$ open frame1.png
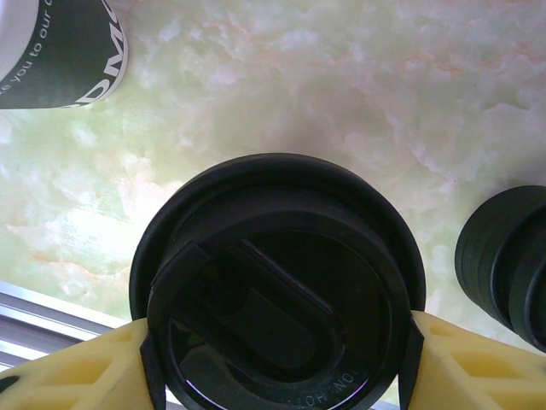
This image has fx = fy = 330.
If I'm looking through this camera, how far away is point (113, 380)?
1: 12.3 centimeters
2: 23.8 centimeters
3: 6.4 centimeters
3

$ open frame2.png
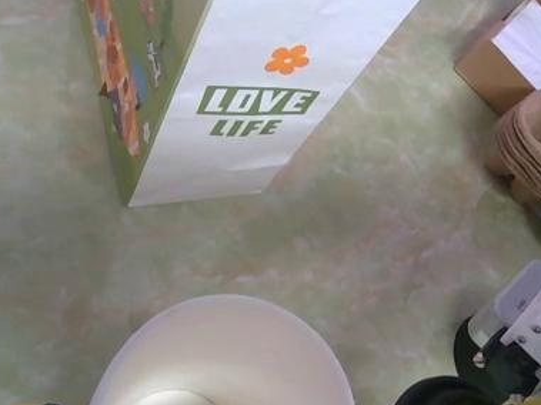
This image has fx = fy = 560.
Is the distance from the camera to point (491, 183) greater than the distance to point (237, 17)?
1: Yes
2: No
1

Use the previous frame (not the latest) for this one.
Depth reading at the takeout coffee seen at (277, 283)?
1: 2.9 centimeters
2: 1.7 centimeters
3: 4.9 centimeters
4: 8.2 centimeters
4

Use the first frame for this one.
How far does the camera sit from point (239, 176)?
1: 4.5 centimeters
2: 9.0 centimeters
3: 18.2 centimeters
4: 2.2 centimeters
2

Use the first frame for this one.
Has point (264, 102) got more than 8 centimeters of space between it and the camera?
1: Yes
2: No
1

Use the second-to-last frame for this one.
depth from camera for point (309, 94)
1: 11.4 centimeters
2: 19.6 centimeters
2

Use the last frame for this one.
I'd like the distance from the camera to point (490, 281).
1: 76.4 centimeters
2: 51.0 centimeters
2

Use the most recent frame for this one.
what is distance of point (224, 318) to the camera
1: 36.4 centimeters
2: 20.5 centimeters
2

